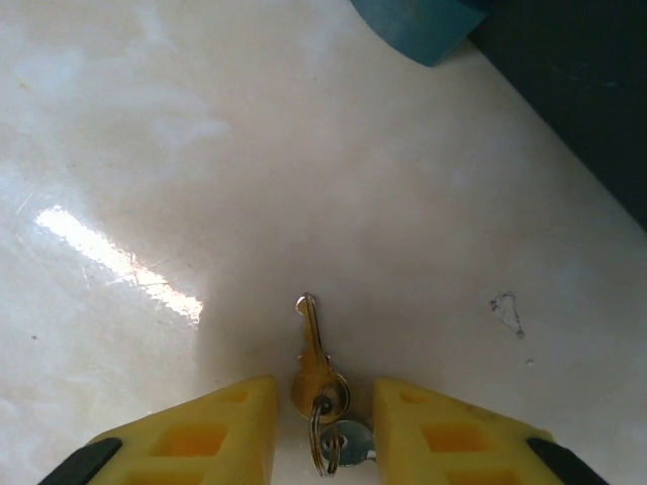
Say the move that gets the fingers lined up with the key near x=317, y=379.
Left 0.2 centimeters, up 0.5 centimeters
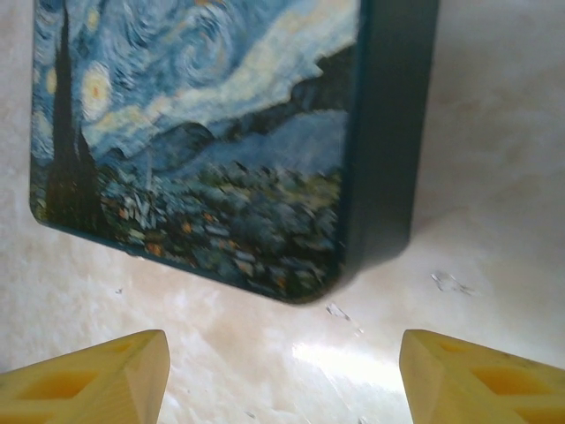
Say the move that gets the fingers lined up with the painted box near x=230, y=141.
Left 1.5 centimeters, up 4.8 centimeters
